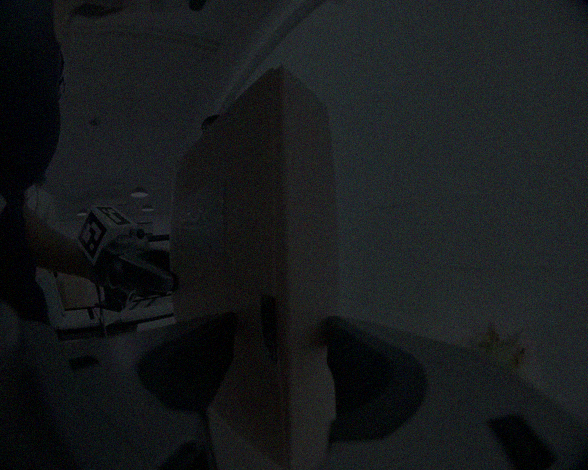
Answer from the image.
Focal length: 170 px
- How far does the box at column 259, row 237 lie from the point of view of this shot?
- Approximately 0.09 metres.
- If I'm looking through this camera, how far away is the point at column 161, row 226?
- Depth: 5.58 metres.
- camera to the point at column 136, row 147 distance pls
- Somewhere near 3.20 metres.
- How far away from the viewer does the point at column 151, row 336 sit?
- Roughly 0.05 metres.
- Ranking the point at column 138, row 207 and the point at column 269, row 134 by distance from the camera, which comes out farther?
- The point at column 138, row 207 is farther.
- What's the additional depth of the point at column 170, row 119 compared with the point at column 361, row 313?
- 2.38 metres farther.
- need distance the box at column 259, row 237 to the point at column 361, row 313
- Around 0.48 metres.
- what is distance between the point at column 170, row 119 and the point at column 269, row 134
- Close to 4.71 metres.
